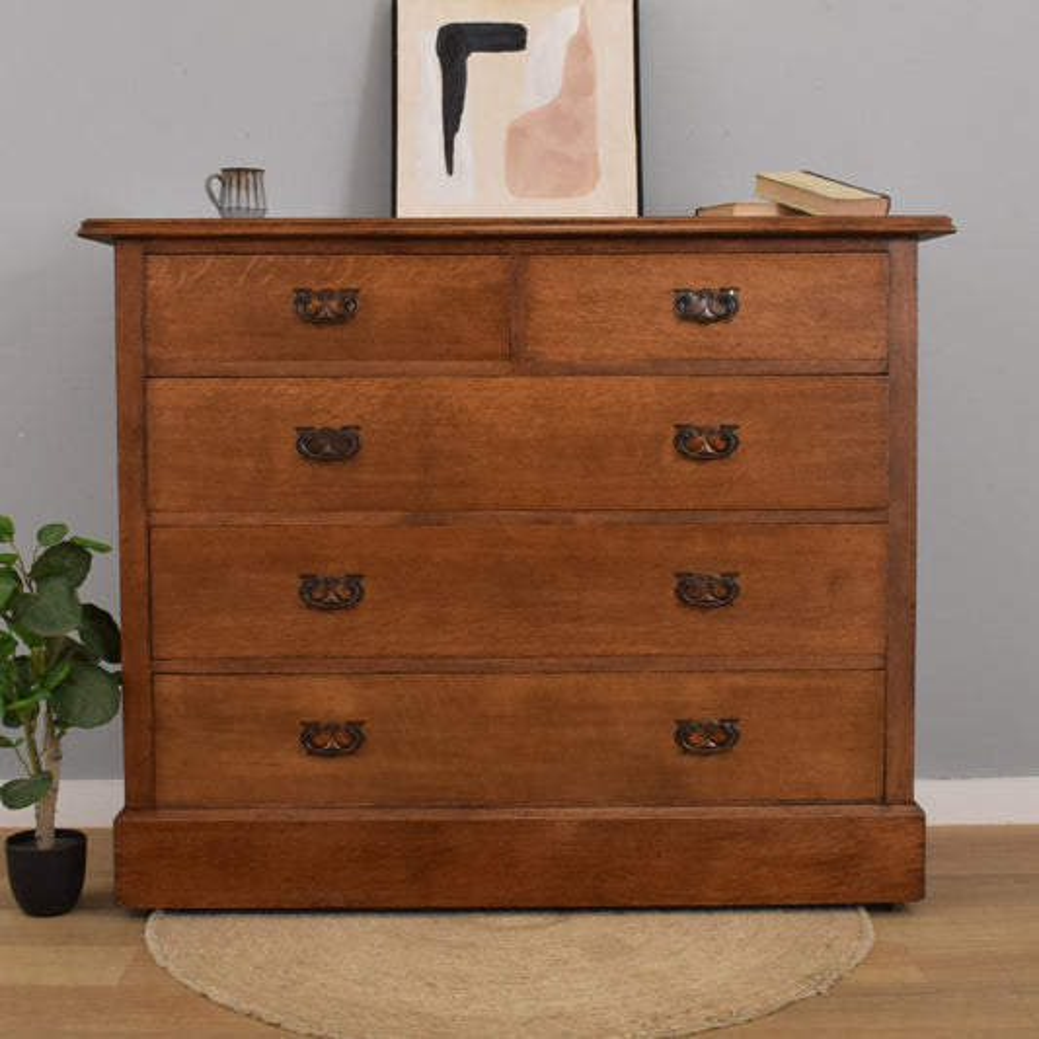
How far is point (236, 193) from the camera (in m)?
2.312
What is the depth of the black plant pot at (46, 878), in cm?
219.5
